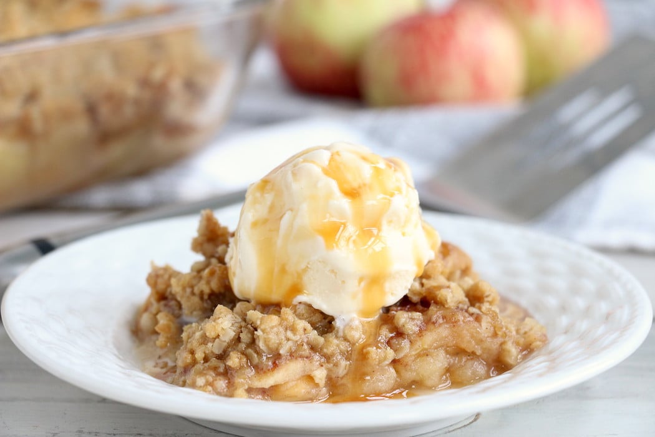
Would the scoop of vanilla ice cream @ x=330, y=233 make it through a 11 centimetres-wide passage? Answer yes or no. yes
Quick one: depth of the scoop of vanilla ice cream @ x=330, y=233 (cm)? It's roughly 35.7 centimetres from the lens.
